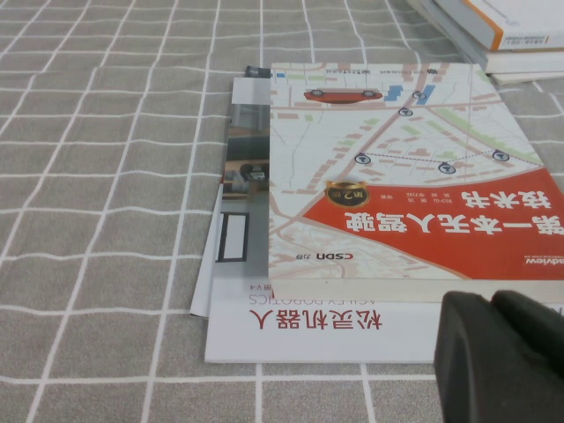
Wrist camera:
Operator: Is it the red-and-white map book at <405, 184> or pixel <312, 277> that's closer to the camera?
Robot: Pretty sure it's pixel <312, 277>.
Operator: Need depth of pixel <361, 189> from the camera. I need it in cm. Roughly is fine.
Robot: Roughly 32 cm from the viewpoint.
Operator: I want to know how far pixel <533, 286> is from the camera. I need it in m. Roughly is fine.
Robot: 0.27 m.
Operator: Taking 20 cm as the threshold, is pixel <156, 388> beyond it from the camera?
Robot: yes
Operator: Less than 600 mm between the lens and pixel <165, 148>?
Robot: yes
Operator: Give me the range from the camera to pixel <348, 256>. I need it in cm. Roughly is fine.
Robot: It's 28 cm away.
